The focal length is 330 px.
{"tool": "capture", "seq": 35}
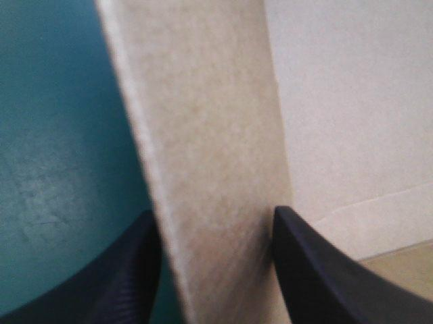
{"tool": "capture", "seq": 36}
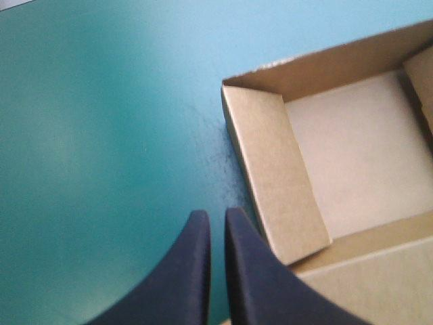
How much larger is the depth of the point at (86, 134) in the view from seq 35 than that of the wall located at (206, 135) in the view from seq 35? How much farther the point at (86, 134) in the view from seq 35 is than the wall located at (206, 135) in the view from seq 35 from the camera: 8.1 cm.
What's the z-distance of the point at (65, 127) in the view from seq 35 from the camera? The point at (65, 127) in the view from seq 35 has a depth from the camera of 17.0 cm.
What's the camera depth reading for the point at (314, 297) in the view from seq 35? The distance between the camera and the point at (314, 297) in the view from seq 35 comes out to 7.7 cm.
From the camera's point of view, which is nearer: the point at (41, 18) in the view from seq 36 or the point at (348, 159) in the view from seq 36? Comparing the point at (41, 18) in the view from seq 36 and the point at (348, 159) in the view from seq 36, the smaller distance from the camera belongs to the point at (348, 159) in the view from seq 36.
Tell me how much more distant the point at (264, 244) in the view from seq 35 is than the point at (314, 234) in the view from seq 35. From the camera, the point at (264, 244) in the view from seq 35 is more distant than the point at (314, 234) in the view from seq 35 by 3.0 cm.
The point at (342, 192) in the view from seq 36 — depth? The distance between the lens and the point at (342, 192) in the view from seq 36 is 36.8 cm.
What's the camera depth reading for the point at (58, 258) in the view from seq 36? Relative to the camera, the point at (58, 258) in the view from seq 36 sits at a depth of 39.0 cm.
